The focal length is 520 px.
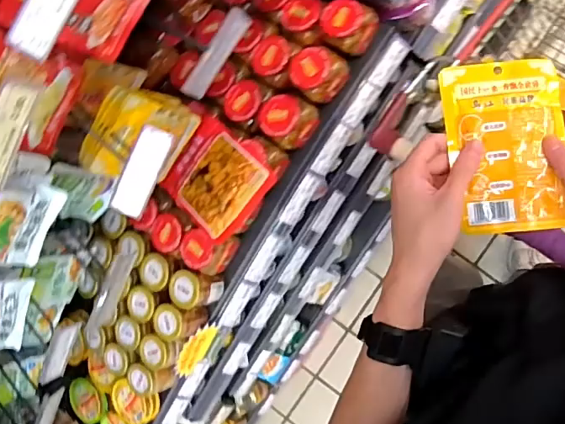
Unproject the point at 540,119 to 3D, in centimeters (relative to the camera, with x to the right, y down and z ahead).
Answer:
(23.4, -9.0, 43.3)

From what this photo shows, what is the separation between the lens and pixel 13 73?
48.8 cm

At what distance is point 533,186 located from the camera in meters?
0.437

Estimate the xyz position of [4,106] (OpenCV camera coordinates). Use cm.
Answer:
(-22.4, -8.7, 36.7)

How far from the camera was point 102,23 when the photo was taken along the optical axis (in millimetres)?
513

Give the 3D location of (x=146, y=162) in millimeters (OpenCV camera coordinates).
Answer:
(-150, -55, 558)

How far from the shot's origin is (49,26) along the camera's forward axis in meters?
0.348

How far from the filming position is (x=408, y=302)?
0.456 meters

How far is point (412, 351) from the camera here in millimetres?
456

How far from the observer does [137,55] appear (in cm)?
83.1

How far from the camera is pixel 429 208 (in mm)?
448

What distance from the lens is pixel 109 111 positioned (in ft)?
2.049
